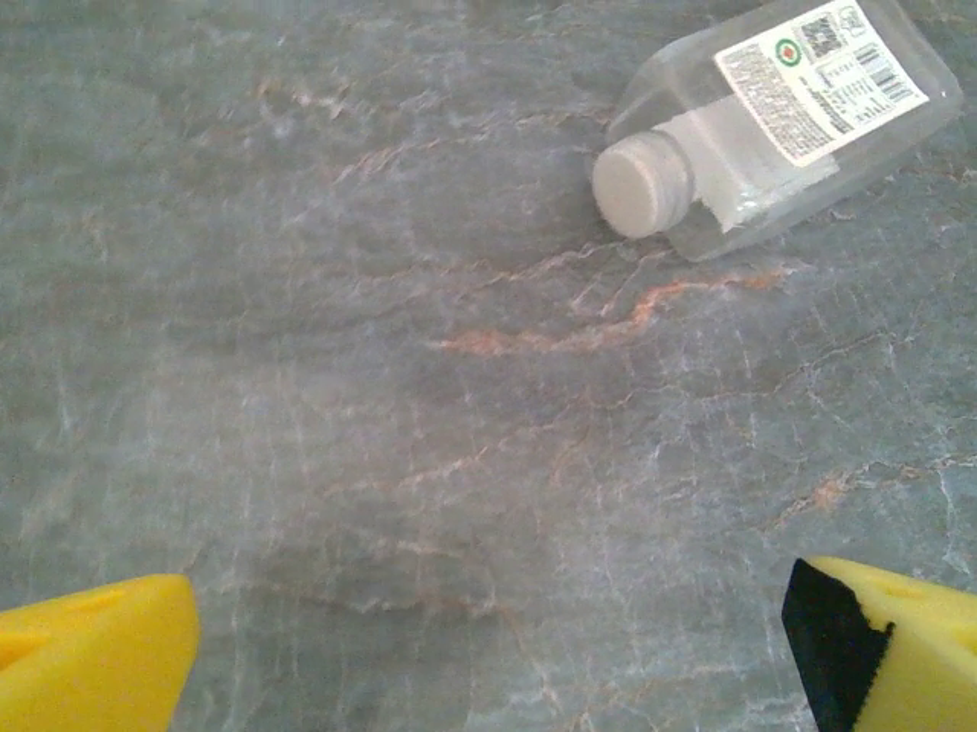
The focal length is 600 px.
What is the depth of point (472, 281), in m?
0.254
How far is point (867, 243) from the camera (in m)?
0.300
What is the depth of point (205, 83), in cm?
25.4
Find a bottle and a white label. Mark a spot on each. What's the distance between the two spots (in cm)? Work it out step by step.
Bottle: pixel (768, 115), depth ≈ 24.2 cm
White label: pixel (819, 80), depth ≈ 25.3 cm
Offset in the image plane ≈ 3.4 cm
Depth offset = 25.3 - 24.2 = 1.1 cm
Total distance = sqrt(offset in the image plane^2 + depth offset^2) = sqrt(3.4^2 + 1.1^2) = 3.6 cm
